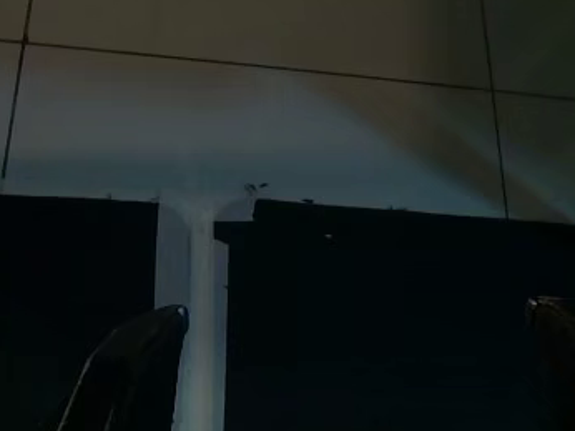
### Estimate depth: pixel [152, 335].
It's about 95mm away.

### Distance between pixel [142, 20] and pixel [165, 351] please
Best guess: 650mm.

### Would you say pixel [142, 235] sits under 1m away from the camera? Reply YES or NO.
YES.

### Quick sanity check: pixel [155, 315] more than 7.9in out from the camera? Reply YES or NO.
NO.

